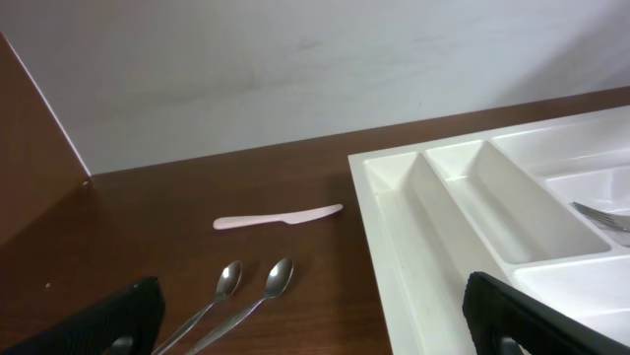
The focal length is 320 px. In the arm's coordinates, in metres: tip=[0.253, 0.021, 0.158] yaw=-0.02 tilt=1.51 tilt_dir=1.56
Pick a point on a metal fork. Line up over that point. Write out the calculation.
Metal fork: at (611, 218)
Where the gripper would land: below the image
Gap right in the image ≈ 0.266 m
Gap up in the image ≈ 0.184 m
Image right, in the arm's axes = (cos(yaw), sin(yaw)) = (cos(-0.02), sin(-0.02)) = (1.000, -0.020)
Image up, in the arm's axes = (-sin(yaw), cos(yaw)) = (0.020, 1.000)
Move = gap right × image right + gap up × image up = 0.266 × (1.000, -0.020) + 0.184 × (0.020, 1.000) = (0.270, 0.179) m
Target = tip + move = (0.253, 0.021) + (0.270, 0.179) = (0.523, 0.200) m
Distance to move = √(0.270² + 0.179²) = 0.324 m
Lined up already (within 0.02 m)? 0.324 ≥ 0.02, so no
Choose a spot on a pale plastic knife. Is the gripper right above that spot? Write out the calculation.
Pale plastic knife: at (298, 217)
Where the gripper would land: below the image
Gap right in the image ≈ -0.052 m
Gap up in the image ≈ 0.266 m
Image right, in the arm's axes = (cos(yaw), sin(yaw)) = (cos(-0.02), sin(-0.02)) = (1.000, -0.020)
Image up, in the arm's axes = (-sin(yaw), cos(yaw)) = (0.020, 1.000)
Move = gap right × image right + gap up × image up = -0.052 × (1.000, -0.020) + 0.266 × (0.020, 1.000) = (-0.047, 0.267) m
Target = tip + move = (0.253, 0.021) + (-0.047, 0.267) = (0.206, 0.288) m
Distance to move = √((-0.047)² + 0.267²) = 0.271 m
Lined up (within 0.02 m)? 0.271 ≥ 0.02, so no
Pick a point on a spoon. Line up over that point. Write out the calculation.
Spoon: at (230, 275)
Where the gripper would land: below the image
Gap right in the image ≈ -0.119 m
Gap up in the image ≈ 0.174 m
Image right, in the arm's axes = (cos(yaw), sin(yaw)) = (cos(-0.02), sin(-0.02)) = (1.000, -0.020)
Image up, in the arm's axes = (-sin(yaw), cos(yaw)) = (0.020, 1.000)
Move = gap right × image right + gap up × image up = -0.119 × (1.000, -0.020) + 0.174 × (0.020, 1.000) = (-0.116, 0.176) m
Target = tip + move = (0.253, 0.021) + (-0.116, 0.176) = (0.137, 0.197) m
Distance to move = √((-0.116)² + 0.176²) = 0.211 m
Lined up already (within 0.02 m)? 0.211 ≥ 0.02, so no
